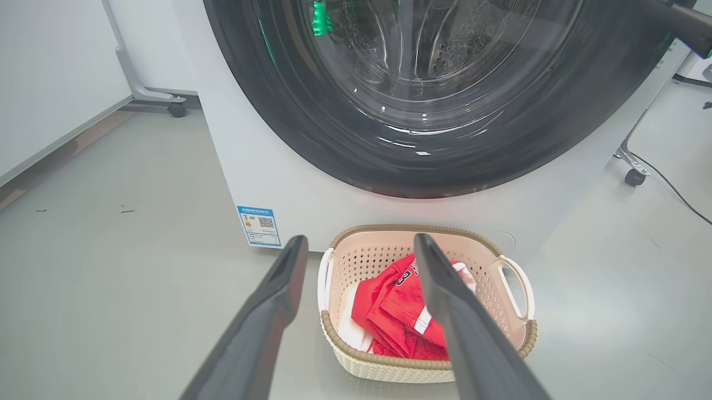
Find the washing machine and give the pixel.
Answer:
(261, 166)

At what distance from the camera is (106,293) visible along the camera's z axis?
16.70 inches

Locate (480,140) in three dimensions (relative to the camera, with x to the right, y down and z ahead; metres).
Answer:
(0.146, -0.062, 0.317)

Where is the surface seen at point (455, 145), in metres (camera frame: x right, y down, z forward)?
(0.119, -0.057, 0.323)

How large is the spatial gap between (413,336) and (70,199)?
0.719 m

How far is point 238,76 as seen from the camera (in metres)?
0.265

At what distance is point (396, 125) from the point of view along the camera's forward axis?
1.081ft

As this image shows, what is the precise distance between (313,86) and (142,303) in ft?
1.431

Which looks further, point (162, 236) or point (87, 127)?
point (87, 127)

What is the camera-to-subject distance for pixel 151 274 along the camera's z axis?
45.9cm

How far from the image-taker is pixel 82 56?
69.7 centimetres

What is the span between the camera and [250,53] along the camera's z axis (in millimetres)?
256

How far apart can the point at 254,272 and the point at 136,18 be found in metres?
0.835

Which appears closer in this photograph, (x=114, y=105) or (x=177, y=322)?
(x=177, y=322)

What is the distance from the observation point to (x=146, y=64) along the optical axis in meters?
0.840

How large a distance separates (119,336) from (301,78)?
45.5 centimetres

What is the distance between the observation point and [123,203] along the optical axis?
55.5cm

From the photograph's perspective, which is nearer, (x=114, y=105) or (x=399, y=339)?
(x=399, y=339)
